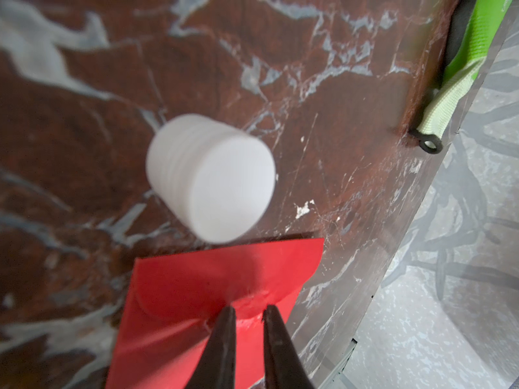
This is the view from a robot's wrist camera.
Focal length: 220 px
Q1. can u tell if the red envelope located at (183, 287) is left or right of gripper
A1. Left

